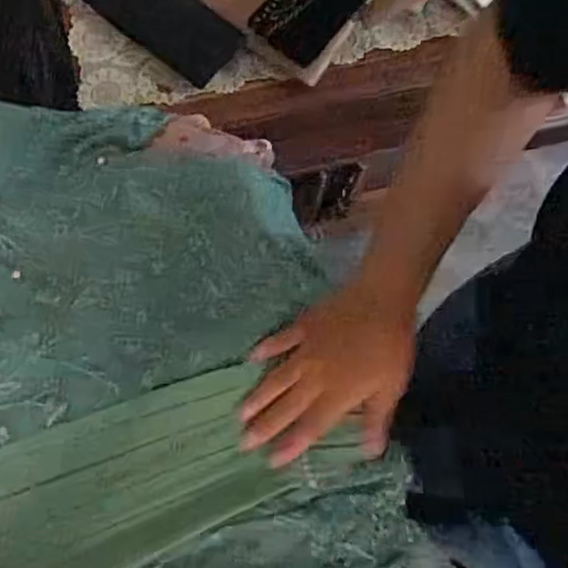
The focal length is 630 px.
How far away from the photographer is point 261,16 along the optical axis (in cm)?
73.0

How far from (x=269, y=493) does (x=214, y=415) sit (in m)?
0.066

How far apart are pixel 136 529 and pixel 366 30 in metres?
0.623

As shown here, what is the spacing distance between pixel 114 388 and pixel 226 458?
0.340ft

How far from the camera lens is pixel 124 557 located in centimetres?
41.9

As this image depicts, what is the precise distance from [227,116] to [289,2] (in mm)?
153

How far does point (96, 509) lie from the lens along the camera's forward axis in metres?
0.421

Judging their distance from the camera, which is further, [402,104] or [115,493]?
[402,104]

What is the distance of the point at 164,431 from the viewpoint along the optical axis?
0.454m

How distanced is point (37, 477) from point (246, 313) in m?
0.195

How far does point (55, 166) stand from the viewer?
518 millimetres

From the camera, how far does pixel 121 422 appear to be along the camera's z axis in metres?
0.432

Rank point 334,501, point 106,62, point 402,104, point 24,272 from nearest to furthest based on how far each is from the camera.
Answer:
1. point 24,272
2. point 334,501
3. point 106,62
4. point 402,104

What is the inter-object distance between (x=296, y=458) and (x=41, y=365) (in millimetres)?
203

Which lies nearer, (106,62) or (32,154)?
(32,154)

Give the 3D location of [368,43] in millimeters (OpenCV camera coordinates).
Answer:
(103, -300, 786)

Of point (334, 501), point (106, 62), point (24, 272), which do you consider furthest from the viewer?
point (106, 62)

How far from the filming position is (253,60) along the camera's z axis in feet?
2.481

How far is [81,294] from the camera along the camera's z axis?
0.435 meters

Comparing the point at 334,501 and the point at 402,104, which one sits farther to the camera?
the point at 402,104

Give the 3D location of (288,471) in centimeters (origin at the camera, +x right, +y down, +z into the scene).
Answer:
(0.1, 13.8, 48.5)

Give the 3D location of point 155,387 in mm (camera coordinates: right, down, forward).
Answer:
(-92, 72, 446)

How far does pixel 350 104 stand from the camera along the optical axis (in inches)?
31.79
